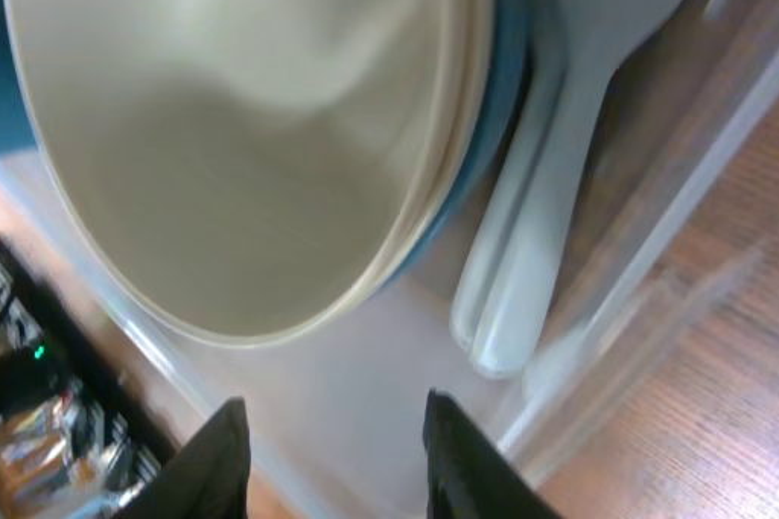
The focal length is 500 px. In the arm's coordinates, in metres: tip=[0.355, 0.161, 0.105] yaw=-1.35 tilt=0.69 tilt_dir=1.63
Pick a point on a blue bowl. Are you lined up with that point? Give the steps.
Blue bowl: at (504, 60)
Going straight down, the gripper lands at: (520, 263)
Error right in the image ~ 0.007 m (measured in the arm's xy plane; from this camera angle, the point appears left of the landing spot)
Error up in the image ~ 0.067 m
Image right, in the arm's axes = (cos(yaw), sin(yaw)) = (cos(-1.35), sin(-1.35)) = (0.219, -0.976)
Image up, in the arm's axes = (-sin(yaw), cos(yaw)) = (0.976, 0.219)
Move = error right * image right + error up * image up = 0.007 * (0.219, -0.976) + 0.067 * (0.976, 0.219) = (0.067, 0.008) m
Target = tip + move = (0.355, 0.161) + (0.067, 0.008) = (0.422, 0.169) m
Length of the move = sqrt(0.067**2 + 0.008**2) = 0.067 m
Lined up (within 0.02 m)? 0.067 >= 0.02, so no
